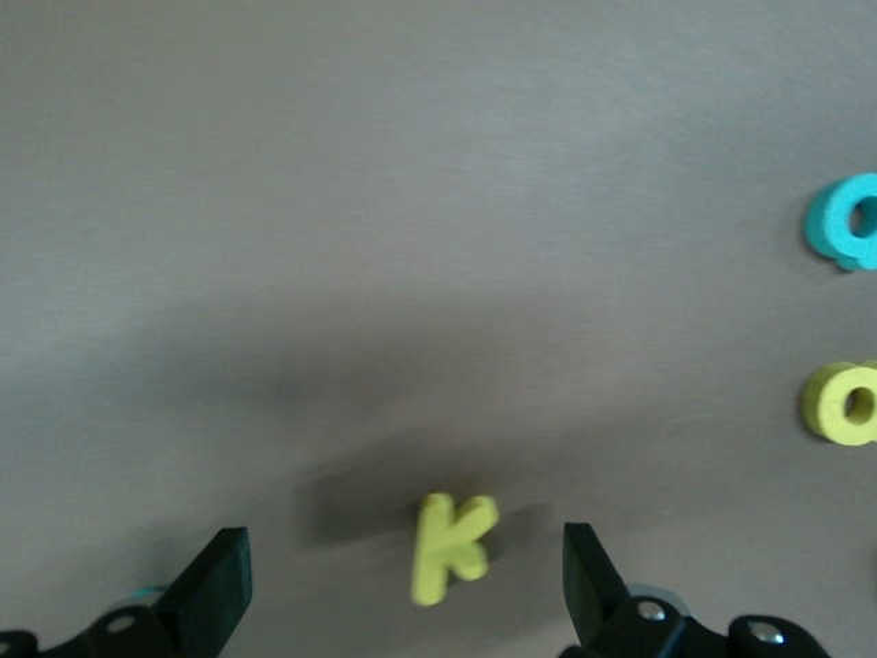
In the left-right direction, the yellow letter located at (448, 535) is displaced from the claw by 1.2cm to the right.
